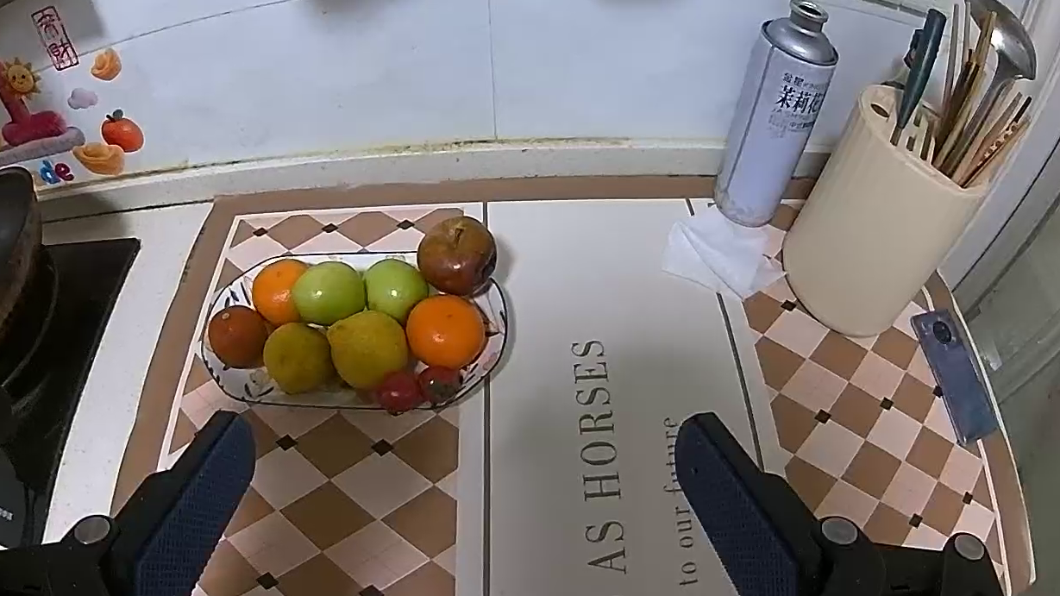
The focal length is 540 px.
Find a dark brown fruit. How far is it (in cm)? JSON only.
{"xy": [454, 251], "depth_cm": 41.5}
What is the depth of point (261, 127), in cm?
53.2
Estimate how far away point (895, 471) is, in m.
0.327
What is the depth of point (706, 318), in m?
0.447
